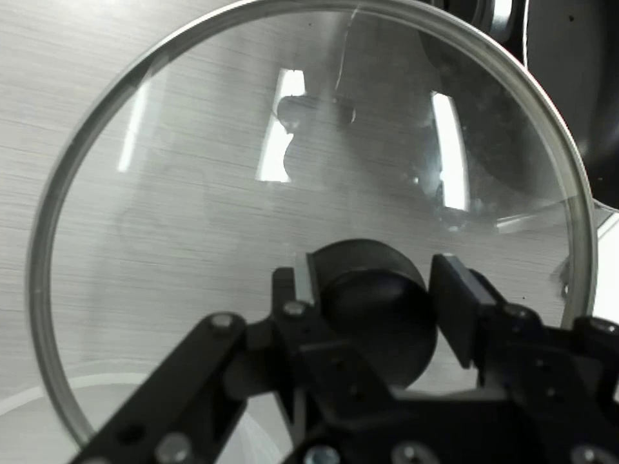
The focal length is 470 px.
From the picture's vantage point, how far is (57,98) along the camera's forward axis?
286 millimetres

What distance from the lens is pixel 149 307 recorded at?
328mm

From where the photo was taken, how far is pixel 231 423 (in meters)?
0.115

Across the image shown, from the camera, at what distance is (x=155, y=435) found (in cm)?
8.2

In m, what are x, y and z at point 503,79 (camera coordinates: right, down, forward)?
(0.081, -0.064, 0.204)

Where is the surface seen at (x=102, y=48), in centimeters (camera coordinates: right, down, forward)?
(-12.9, -11.4, 28.9)

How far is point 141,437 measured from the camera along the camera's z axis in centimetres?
8.2

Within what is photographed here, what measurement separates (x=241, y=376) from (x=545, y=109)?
17.1cm

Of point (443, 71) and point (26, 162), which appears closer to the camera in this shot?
point (443, 71)

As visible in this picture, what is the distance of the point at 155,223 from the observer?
319 millimetres

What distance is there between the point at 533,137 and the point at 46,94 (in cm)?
27.3

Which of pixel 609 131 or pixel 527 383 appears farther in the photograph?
pixel 609 131

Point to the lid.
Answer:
[298, 216]

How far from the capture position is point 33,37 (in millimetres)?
276

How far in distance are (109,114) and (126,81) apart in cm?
1.4

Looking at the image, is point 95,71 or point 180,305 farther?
point 180,305

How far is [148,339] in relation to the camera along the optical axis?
0.332 m

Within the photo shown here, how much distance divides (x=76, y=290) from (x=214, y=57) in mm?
180
